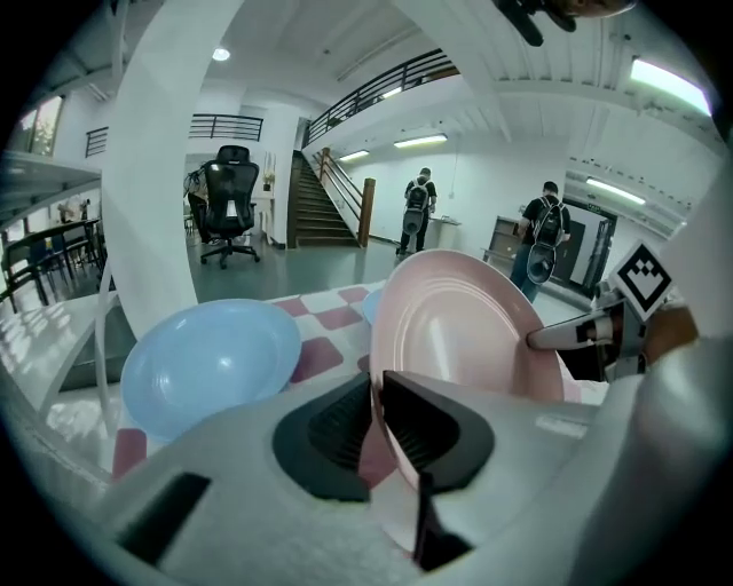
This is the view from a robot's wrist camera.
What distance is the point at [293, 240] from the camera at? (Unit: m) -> 2.33 metres
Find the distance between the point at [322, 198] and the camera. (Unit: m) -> 3.60 metres
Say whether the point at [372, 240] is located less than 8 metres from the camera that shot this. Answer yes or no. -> yes
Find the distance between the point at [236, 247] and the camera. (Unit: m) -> 1.59 metres
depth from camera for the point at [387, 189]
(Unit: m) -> 4.07 metres
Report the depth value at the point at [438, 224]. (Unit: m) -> 3.24 metres
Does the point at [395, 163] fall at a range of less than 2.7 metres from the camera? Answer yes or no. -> no
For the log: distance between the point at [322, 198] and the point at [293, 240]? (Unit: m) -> 1.86 metres
